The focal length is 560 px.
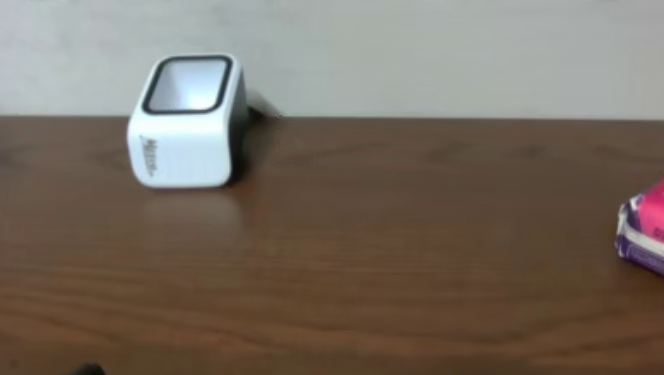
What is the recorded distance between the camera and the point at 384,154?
539 mm

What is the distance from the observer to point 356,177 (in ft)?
1.655

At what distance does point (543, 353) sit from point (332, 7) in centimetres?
40.2

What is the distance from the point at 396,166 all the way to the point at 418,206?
0.073 m

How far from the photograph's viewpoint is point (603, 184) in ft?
1.526

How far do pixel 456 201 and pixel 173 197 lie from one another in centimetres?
24.4

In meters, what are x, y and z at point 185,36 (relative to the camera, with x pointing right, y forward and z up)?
(-0.155, 0.613, 0.162)

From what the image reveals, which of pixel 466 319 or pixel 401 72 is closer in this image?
pixel 466 319

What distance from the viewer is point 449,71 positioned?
0.584 m

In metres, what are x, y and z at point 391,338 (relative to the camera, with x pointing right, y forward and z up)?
(0.036, 0.329, -0.090)

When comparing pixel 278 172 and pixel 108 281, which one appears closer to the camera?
pixel 108 281

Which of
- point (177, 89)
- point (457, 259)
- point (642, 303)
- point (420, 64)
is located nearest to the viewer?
point (642, 303)

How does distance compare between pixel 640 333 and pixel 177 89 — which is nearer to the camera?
pixel 640 333

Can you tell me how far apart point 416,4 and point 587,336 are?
1.211 ft

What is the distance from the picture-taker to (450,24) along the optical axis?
0.559m

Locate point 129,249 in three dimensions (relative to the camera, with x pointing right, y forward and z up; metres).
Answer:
(-0.152, 0.432, -0.047)

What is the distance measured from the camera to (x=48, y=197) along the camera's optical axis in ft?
1.678

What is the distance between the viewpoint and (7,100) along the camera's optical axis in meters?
0.690

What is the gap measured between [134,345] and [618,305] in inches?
11.81

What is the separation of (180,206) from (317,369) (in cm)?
22.3

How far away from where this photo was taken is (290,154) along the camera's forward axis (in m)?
0.552

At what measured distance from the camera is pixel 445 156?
0.527 m

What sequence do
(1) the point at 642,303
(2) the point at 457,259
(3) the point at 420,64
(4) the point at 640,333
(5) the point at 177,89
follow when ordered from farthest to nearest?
(3) the point at 420,64 → (5) the point at 177,89 → (2) the point at 457,259 → (1) the point at 642,303 → (4) the point at 640,333
